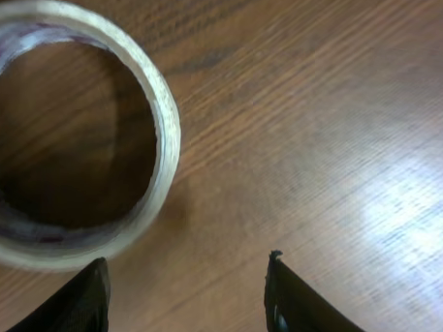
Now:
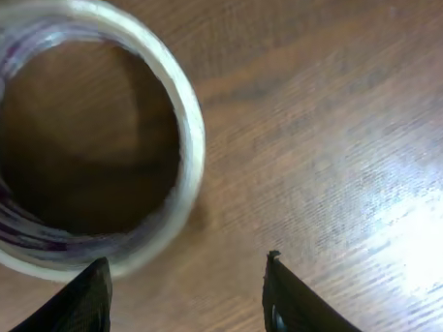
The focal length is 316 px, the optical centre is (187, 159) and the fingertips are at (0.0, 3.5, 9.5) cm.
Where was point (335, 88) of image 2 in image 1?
[279, 53]
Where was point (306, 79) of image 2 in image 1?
[251, 46]
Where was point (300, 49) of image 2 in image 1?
[244, 18]
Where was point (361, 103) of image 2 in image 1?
[304, 65]
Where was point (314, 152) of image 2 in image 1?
[265, 114]
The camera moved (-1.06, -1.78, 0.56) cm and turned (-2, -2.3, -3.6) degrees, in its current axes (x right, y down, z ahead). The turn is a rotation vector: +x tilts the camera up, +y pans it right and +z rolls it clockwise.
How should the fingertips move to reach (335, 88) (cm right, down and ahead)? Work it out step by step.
Match in image 1: (279, 53)
Lens distortion: small
Without the rotation = (279, 53) rotated by (2, 2.3, 3.6) degrees = (301, 46)
Parallax in y = 46 − 88 = -42 px
Pixels from centre = 46 − 159 = -113 px
Depth = (focal length × move down − pixels from centre × move ahead) / parallax = (316 × (-1.78) − (-113) × 0.56) / (-42) = (-562.48 − (-63.28)) / (-42) = -499.2 / (-42) = 11.9 cm
Right of the camera = (x − centre x) × depth / focal length = (335 − 187) × 11.9 / 316 = 5.6 cm
Down from the camera = (y − centre y) × depth / focal length = (88 − 159) × 11.9 / 316 = -2.7 cm
From the fingertips = (right, down, depth) − fingertips = (5.6, -2.7, 11.9) − (0.0, 3.5, 9.5) = (5.6, -6.2, 2.4) cm
Is that point where the fingertips would close? no
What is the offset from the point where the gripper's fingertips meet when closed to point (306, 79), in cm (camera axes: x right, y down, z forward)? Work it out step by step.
Match in image 1: (251, 46)
Lens distortion: small
Without the rotation = (251, 46) rotated by (2, 2.3, 3.6) degrees = (273, 37)
Parallax in y = 37 − 79 = -42 px
Pixels from centre = 37 − 159 = -122 px
Depth = (focal length × move down − pixels from centre × move ahead) / parallax = (316 × (-1.78) − (-122) × 0.56) / (-42) = (-562.48 − (-68.32)) / (-42) = -494.16 / (-42) = 11.8 cm
Right of the camera = (x − centre x) × depth / focal length = (306 − 187) × 11.8 / 316 = 4.4 cm
Down from the camera = (y − centre y) × depth / focal length = (79 − 159) × 11.8 / 316 = -3.0 cm
From the fingertips = (right, down, depth) − fingertips = (4.4, -3.0, 11.8) − (0.0, 3.5, 9.5) = (4.4, -6.5, 2.3) cm
Is that point where the fingertips would close? no
